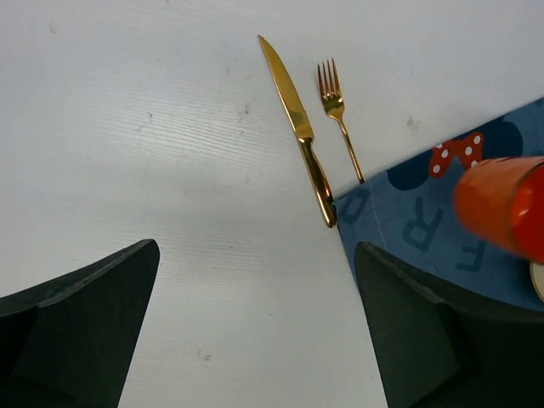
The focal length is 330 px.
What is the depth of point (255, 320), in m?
0.38
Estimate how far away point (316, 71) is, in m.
0.35
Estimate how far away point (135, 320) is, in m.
0.13
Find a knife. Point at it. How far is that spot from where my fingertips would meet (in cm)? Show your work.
Where the fingertips would meet: at (256, 247), depth ≈ 14.9 cm
Knife: at (297, 127), depth ≈ 35.3 cm
Forward = object depth - fingertip depth = 35.3 - 14.9 = 20.4 cm
Right of the fingertips ≈ 3.6 cm
Down from the fingertips ≈ -10.3 cm
Straight-line distance = √(forward² + right² + down²) = √(20.4² + 3.6² + (-10.3)²) = 23.1 cm
